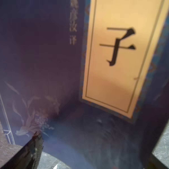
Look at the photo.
**Which is nearer to the camera, would you say: point (x=158, y=147) or point (x=134, y=134)? Return JSON.**
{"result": "point (x=134, y=134)"}

**Work out how far point (x=165, y=136) is from the camera's viewpoint. In inches, please. Return JSON.**
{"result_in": 6.3}

**point (x=4, y=137) further from lens than point (x=34, y=144)
Return JSON.**
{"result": true}

**How far does point (x=166, y=135) lie from the point of view of this shot, in inches? Return JSON.**
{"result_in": 6.3}

**From where this photo was taken, how far away is point (x=147, y=161), in inches? Return JSON.**
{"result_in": 2.5}

